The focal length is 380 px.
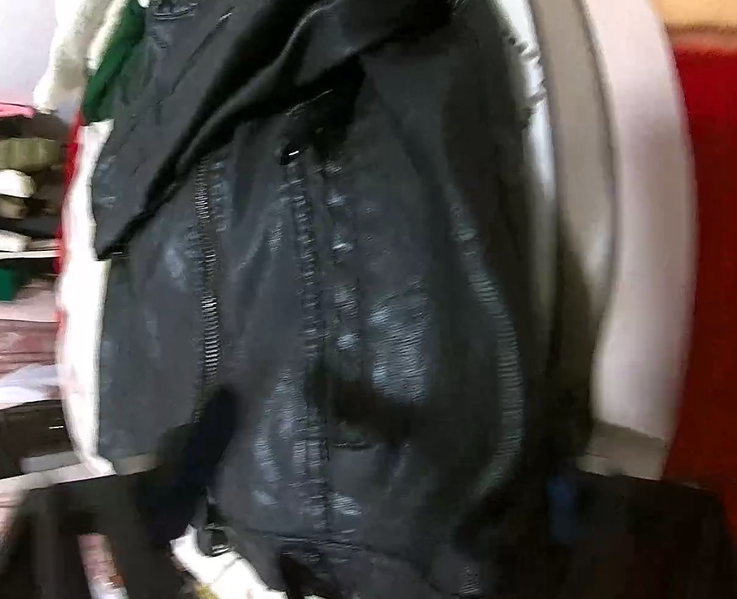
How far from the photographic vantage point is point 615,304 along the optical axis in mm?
90

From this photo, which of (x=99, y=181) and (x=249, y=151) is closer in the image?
(x=249, y=151)

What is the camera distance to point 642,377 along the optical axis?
86mm

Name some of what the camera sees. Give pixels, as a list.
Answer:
- white patterned cloth (520, 18)
- folded black leather jacket (313, 250)

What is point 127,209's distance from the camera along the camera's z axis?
0.24 m

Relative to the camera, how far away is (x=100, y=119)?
397 mm

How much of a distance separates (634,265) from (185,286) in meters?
0.21

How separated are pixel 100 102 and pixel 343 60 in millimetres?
471

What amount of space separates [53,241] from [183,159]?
1.64m

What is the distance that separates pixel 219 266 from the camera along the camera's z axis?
17.7cm

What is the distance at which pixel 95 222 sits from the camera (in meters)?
0.31

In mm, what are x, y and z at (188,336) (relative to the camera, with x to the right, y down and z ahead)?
(-105, 22, 201)

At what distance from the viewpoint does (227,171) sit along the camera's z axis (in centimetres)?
17.1

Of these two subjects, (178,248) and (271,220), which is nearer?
(271,220)

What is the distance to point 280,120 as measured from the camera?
0.15m

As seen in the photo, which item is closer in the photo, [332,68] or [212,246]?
[332,68]

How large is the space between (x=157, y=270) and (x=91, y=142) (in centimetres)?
50.0

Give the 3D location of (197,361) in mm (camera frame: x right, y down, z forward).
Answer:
(-96, 36, 195)
